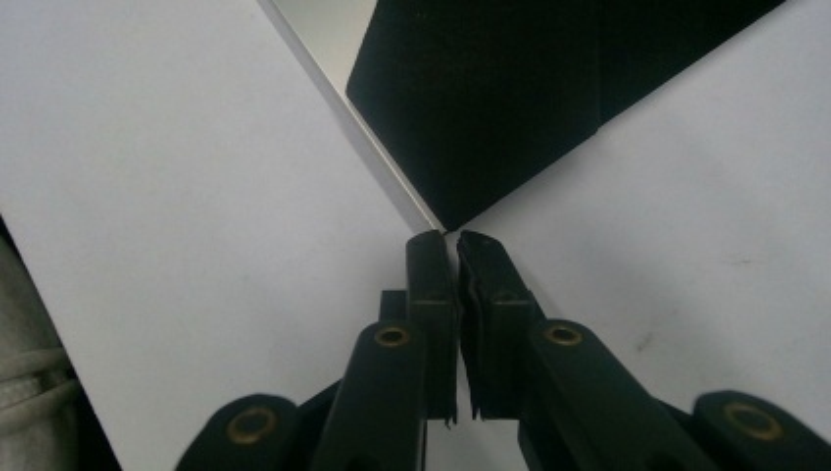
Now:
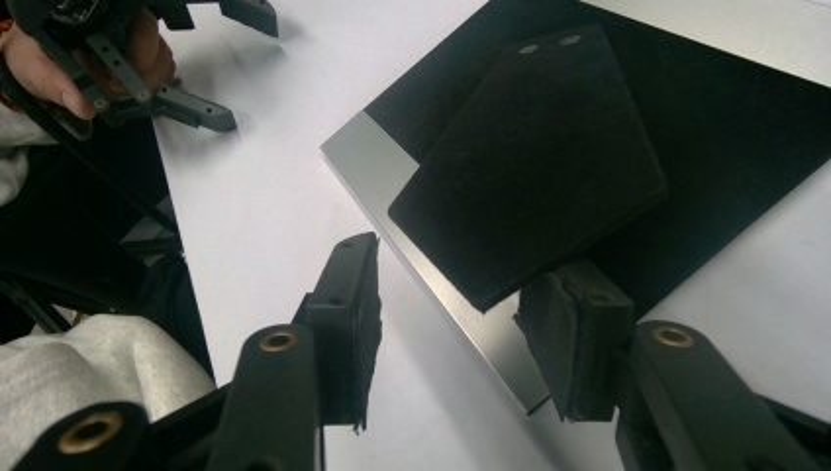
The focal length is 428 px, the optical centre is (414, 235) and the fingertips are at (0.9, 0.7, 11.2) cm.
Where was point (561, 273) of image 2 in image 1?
[572, 58]
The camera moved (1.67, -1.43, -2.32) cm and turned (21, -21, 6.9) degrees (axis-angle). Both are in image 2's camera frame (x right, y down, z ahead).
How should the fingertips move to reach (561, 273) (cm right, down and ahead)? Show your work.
Match in image 1: (572, 58)
Lens distortion: small
Without the rotation = (572, 58) rotated by (-21, 21, -6.9) degrees = (743, 177)
Disparity in x = 743 − 561 = 182 px
Pixels from centre = 743 − 414 = 329 px
Depth = (focal length × move right − pixels from centre × move ahead) ÷ disparity = (428 × 1.67 − 329 × (-2.32)) ÷ 182 = (714.76 − (-763.28)) ÷ 182 = 1478.04 ÷ 182 = 8.1 cm
Right of the camera = (x − centre x) × depth ÷ focal length = (561 − 414) × 8.1 ÷ 428 = 2.8 cm
Down from the camera = (y − centre y) × depth ÷ focal length = (273 − 235) × 8.1 ÷ 428 = 0.7 cm
Offset = (right, down, depth) − fingertips = (2.8, 0.7, 8.1) − (0.9, 0.7, 11.2) = (1.9, 0.0, -3.1) cm
Is that point where the fingertips would close? maybe
